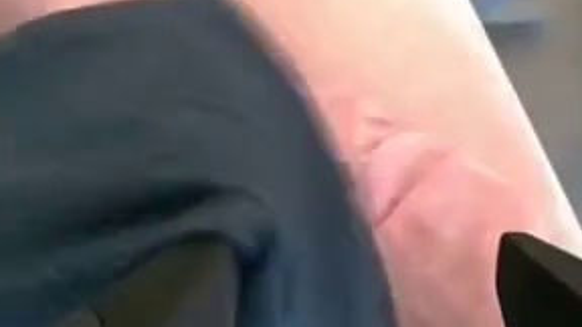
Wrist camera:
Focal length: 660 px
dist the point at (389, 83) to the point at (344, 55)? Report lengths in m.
roughly 0.036 m
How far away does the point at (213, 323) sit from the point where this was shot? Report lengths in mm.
roughly 89 mm
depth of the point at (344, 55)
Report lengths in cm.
roughly 38.3 cm
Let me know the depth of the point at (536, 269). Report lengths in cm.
roughly 8.9 cm
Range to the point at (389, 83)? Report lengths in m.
roughly 0.363 m
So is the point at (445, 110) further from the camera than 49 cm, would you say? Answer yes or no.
no
